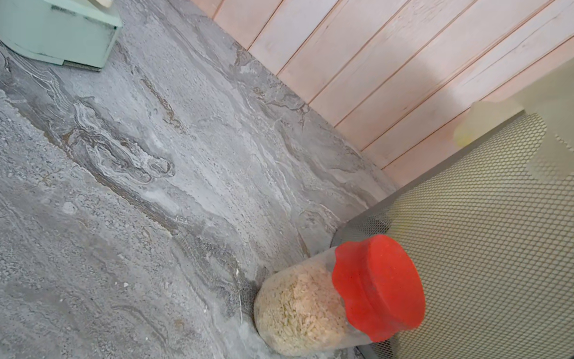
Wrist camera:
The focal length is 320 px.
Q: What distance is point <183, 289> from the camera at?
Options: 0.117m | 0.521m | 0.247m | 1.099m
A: 0.247m
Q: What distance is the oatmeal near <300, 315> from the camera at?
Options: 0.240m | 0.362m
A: 0.240m
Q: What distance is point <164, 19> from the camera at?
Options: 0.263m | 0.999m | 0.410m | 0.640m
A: 0.410m
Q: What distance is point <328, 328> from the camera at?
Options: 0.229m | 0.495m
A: 0.229m
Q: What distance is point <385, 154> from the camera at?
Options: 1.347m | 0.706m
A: 0.706m
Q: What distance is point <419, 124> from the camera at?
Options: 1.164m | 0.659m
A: 0.659m
